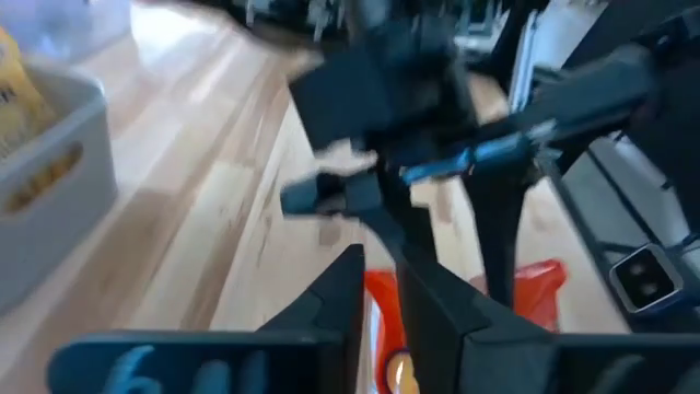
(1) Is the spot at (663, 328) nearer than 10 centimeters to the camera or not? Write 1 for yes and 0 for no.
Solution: 0
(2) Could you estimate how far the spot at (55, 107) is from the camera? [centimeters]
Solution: The spot at (55, 107) sits about 22.4 centimeters away.
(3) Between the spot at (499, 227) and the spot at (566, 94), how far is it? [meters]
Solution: About 0.059 meters, straight-line.
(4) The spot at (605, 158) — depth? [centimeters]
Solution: About 242.5 centimeters.
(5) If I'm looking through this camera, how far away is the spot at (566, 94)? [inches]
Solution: 5.2 inches, roughly.
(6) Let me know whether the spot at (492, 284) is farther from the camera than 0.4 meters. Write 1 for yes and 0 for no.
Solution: 0
